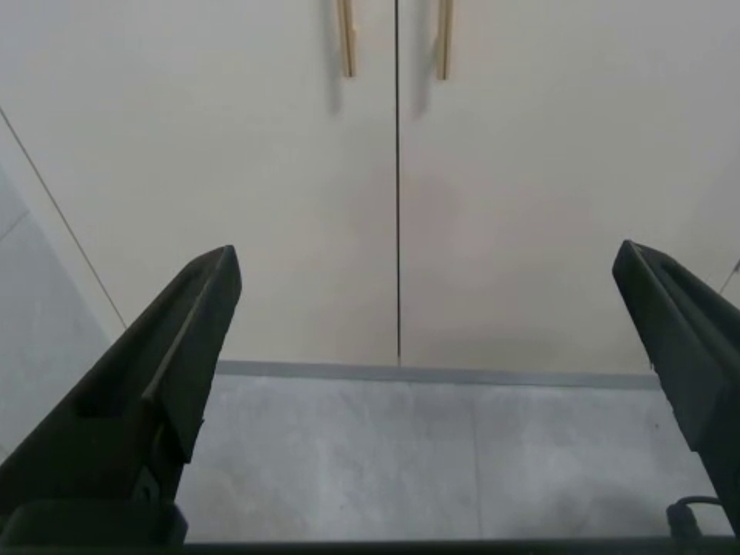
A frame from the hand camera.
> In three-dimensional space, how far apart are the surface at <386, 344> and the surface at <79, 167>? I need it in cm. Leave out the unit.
41.9
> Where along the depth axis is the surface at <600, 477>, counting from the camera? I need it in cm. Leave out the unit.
69.6
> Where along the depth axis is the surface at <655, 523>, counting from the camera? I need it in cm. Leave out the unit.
64.8
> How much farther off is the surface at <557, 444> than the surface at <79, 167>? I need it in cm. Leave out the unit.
19.9
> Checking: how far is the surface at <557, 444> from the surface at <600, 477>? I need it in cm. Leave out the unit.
7.2
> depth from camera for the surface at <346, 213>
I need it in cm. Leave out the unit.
54.3
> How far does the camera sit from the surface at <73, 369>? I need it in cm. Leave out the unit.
67.2
